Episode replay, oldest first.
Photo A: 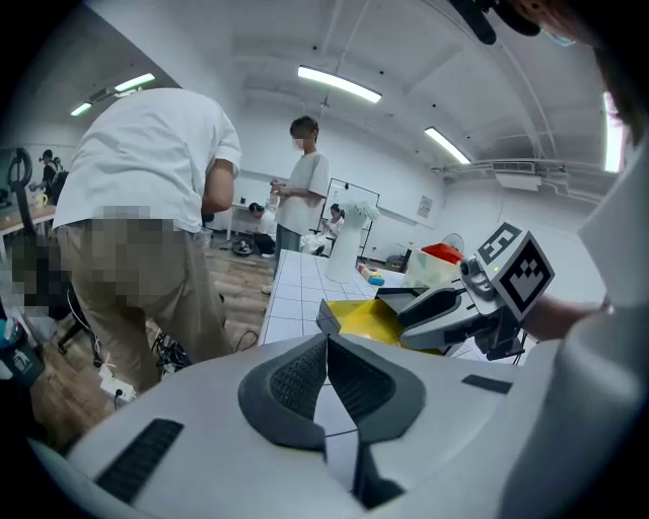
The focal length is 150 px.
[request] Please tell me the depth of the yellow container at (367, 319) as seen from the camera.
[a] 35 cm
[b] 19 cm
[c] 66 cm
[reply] a
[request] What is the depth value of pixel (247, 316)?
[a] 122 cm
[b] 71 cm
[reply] a
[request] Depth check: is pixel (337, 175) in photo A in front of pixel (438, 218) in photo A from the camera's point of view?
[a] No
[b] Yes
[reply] b
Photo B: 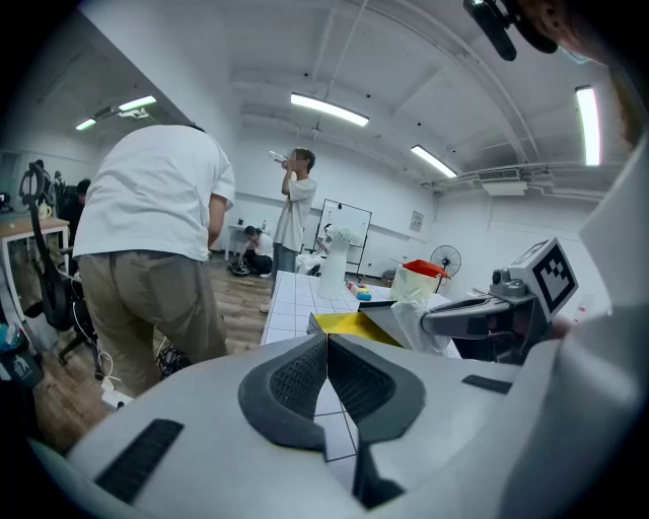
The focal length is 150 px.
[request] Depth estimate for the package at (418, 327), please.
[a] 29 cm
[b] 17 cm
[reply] b
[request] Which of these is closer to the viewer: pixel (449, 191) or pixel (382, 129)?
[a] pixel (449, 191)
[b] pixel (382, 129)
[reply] b
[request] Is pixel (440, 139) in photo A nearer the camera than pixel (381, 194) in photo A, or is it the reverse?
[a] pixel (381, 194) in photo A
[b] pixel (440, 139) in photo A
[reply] b
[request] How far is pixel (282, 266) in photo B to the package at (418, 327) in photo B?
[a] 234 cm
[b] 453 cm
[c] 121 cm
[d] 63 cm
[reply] c
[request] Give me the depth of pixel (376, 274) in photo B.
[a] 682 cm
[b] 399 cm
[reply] b
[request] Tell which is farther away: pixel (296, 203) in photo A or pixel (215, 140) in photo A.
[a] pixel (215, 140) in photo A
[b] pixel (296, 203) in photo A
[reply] b
